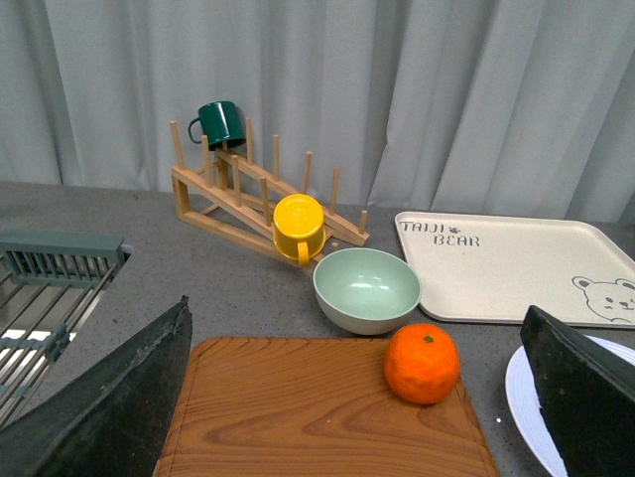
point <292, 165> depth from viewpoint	74 centimeters.
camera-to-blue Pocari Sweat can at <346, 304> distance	Not in view.
